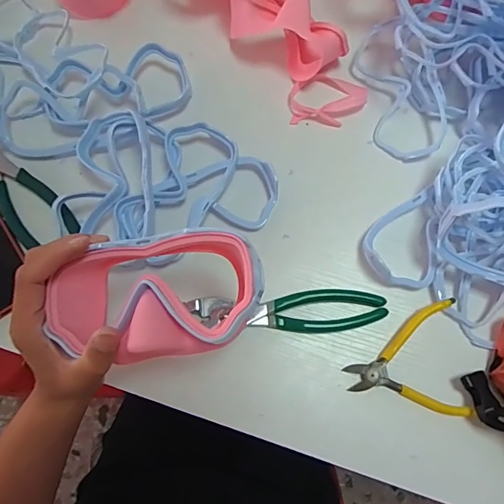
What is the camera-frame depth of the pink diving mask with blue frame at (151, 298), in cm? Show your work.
Opposite edges: (44, 316), (264, 285)
Physical size across the line of sight ≈ 15.3 cm
Size in the image = √((264 − 44)² + (316 − 285)²) = 222 px
Focal length ≈ 430 px
Distance from the camera = focal length × physical size / size in the image = 430 × 15.3 / 222 = 29.6 cm
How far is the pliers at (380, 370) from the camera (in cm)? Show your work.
Opposite edges: (347, 390), (455, 300)
Physical size across the line of sight ≈ 12.9 cm
Size in the image = √((455 − 347)² + (390 − 300)²) = 141 px
Distance from the camera = focal length × physical size / size in the image = 430 × 12.9 / 141 = 39.3 cm
